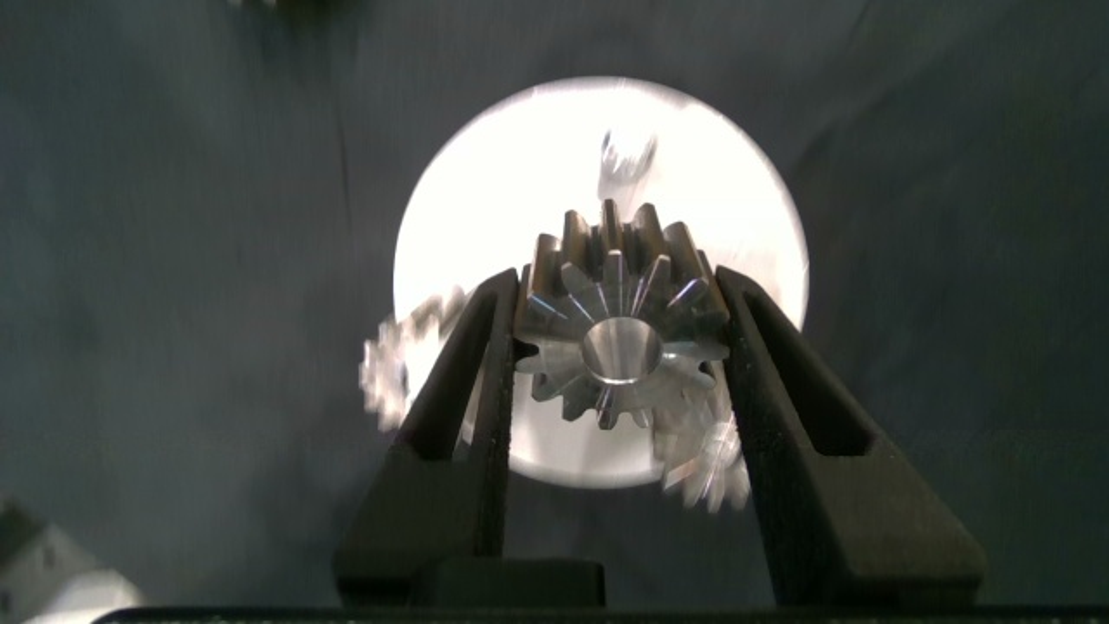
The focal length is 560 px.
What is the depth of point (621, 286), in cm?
10.3
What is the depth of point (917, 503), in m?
0.07
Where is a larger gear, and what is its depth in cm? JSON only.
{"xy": [621, 311], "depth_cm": 10.5}
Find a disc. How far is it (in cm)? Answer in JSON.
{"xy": [525, 167], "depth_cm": 17.9}
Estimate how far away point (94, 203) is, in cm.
20.2
